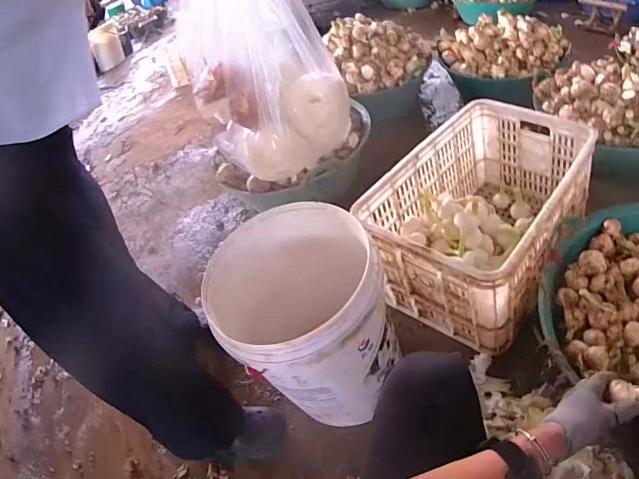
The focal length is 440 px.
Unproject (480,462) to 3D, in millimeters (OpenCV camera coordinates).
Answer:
(131, 211, 349)

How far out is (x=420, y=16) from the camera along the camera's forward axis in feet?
7.95

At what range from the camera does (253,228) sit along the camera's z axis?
2.714 ft

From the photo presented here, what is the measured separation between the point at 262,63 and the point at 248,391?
75.0cm

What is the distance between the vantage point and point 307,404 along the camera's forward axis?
0.79 metres

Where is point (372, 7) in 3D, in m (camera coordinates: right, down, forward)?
(0.274, -1.545, 2.643)

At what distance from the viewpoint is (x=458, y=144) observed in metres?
1.05

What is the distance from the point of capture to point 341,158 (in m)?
1.24

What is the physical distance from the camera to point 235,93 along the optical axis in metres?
0.45

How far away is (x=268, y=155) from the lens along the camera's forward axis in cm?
48.4

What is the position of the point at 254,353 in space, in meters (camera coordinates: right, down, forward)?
(-0.106, 0.169, 0.645)

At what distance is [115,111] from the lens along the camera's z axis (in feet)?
8.52

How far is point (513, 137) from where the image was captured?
1.04 metres
